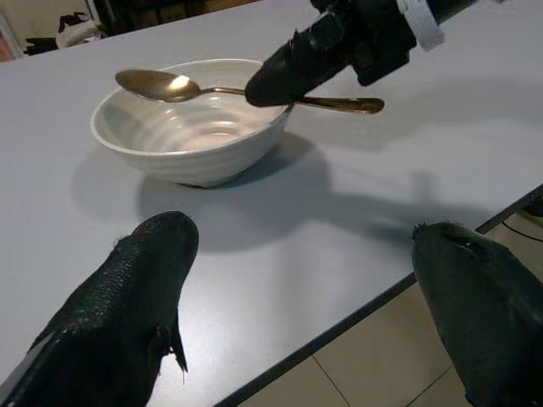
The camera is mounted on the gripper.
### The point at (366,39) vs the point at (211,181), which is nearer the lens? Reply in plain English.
In this photo, of the point at (366,39) and the point at (211,181), the one closer to the camera is the point at (366,39).

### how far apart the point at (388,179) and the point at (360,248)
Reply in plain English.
The point at (388,179) and the point at (360,248) sit about 7.3 centimetres from each other.

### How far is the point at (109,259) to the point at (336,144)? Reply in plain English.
The vector from the point at (109,259) to the point at (336,144) has a length of 25.3 centimetres.

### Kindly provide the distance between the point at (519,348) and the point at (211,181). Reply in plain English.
The 3D distance between the point at (519,348) and the point at (211,181) comes to 21.2 centimetres.

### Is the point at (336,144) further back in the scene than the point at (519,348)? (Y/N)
Y

